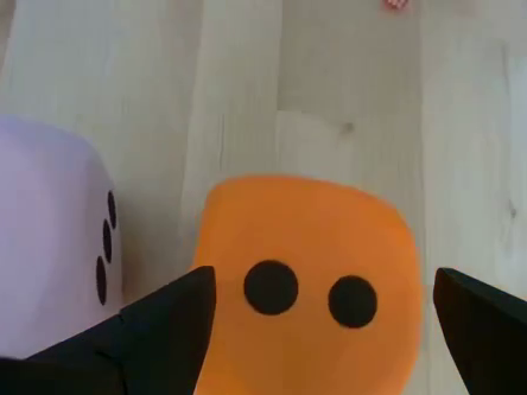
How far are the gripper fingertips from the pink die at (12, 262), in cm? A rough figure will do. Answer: It's 8 centimeters.
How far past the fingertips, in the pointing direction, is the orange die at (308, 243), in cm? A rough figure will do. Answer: 2 centimeters ahead.
